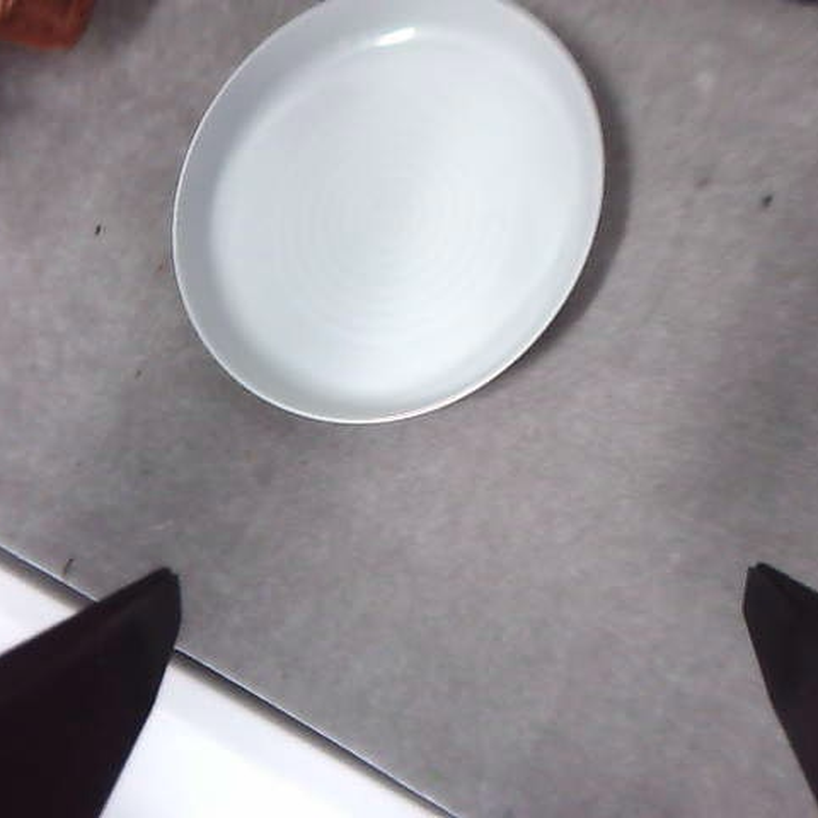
[INFO] Image vertical correction to aim the fingers at the plate at [389, 195]: up
[INFO] end effector approach offset of the plate at [389, 195]: 0.23 metres
[INFO] the plate at [389, 195] horizontal side vs hand: left
